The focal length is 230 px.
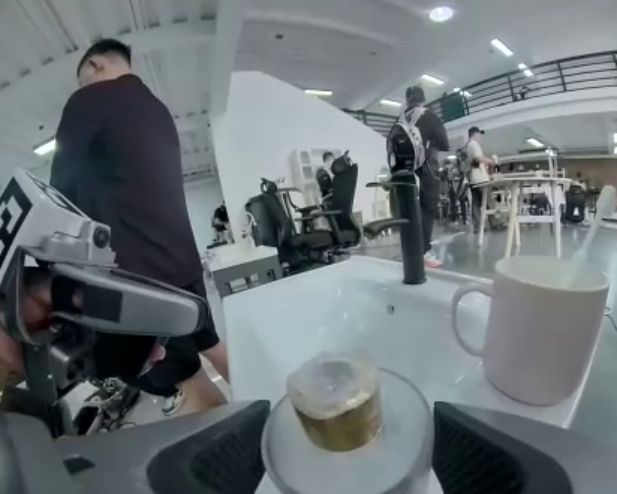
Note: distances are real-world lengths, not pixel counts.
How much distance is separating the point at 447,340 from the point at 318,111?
484.9 cm

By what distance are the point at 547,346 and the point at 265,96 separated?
457.1cm

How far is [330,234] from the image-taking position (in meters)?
1.907

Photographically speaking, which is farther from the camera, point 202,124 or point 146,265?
point 202,124

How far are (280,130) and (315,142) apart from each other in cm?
68.3

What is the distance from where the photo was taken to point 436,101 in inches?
201.51

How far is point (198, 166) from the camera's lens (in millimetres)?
5216

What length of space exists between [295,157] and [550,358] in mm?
4245

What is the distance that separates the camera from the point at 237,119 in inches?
135.63

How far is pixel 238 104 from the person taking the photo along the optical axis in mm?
3445

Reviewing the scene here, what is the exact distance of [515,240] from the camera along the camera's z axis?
1.985 meters

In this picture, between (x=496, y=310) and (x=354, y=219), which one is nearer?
(x=496, y=310)

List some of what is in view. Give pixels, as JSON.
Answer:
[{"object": "bottle", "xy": [346, 490]}]

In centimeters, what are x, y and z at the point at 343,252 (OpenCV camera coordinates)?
(31.2, 4.2, 202.0)

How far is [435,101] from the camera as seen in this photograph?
202.85 inches

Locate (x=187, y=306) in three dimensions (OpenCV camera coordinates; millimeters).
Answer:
(-80, 36, 139)

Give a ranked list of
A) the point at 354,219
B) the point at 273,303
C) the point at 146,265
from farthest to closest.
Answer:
the point at 354,219
the point at 146,265
the point at 273,303

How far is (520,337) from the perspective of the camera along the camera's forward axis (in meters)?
0.100
